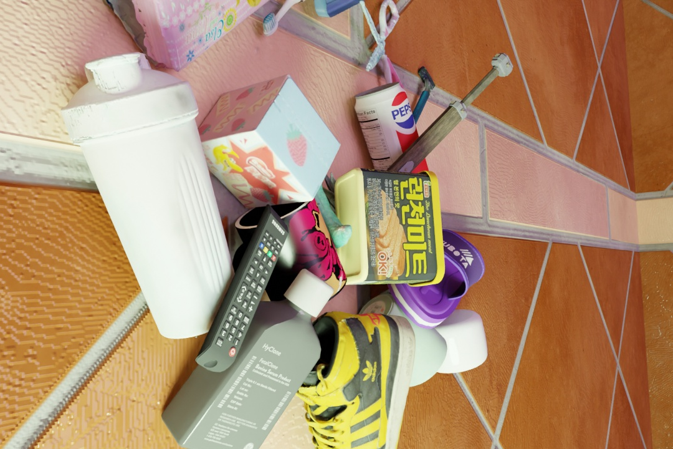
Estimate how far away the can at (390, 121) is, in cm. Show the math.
Opposite edges: (365, 91), (390, 166)
Real size across the view ≈ 10.5 cm
Size in the image = √((390 − 365)² + (166 − 91)²) = 79 px
Focal length ≈ 570 px
Depth = focal length × real size / size in the image = 570 × 10.5 / 79 = 75.8 cm
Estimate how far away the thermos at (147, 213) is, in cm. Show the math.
Opposite edges: (88, 62), (209, 328)
Real size across the view ≈ 23.5 cm
Size in the image = √((209 − 88)² + (328 − 62)²) = 292 px
Depth = focal length × real size / size in the image = 570 × 23.5 / 292 = 45.9 cm
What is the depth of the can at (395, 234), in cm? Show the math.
Opposite edges: (388, 172), (388, 283)
Real size across the view ≈ 12.7 cm
Size in the image = 283 − 172 = 111 px
Depth = focal length × real size / size in the image = 570 × 12.7 / 111 = 65.2 cm
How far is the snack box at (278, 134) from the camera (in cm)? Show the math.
Opposite edges: (226, 92), (307, 201)
Real size across the view ≈ 13.1 cm
Size in the image = √((307 − 226)² + (201 − 92)²) = 136 px
Depth = focal length × real size / size in the image = 570 × 13.1 / 136 = 54.9 cm
